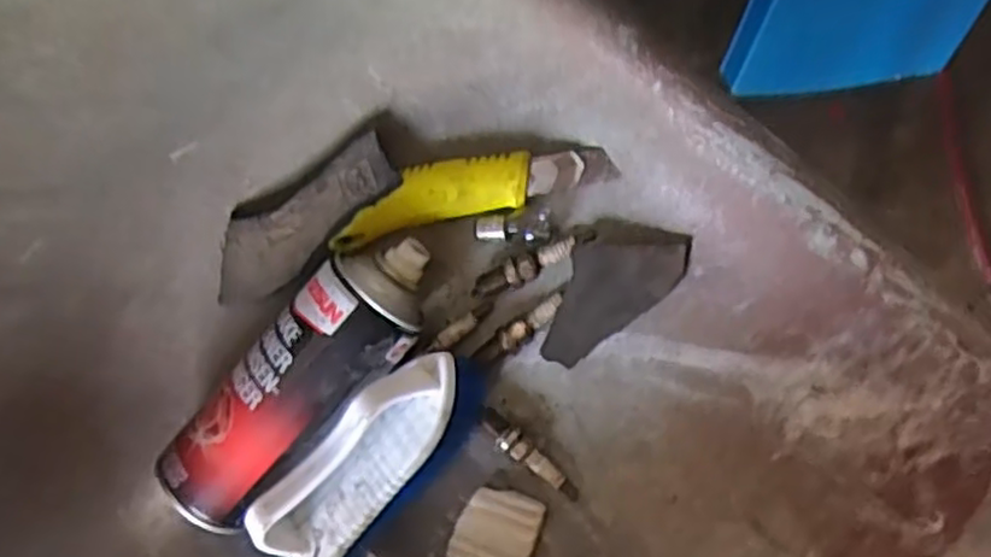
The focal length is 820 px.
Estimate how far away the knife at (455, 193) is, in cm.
44.7
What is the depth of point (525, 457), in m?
0.457
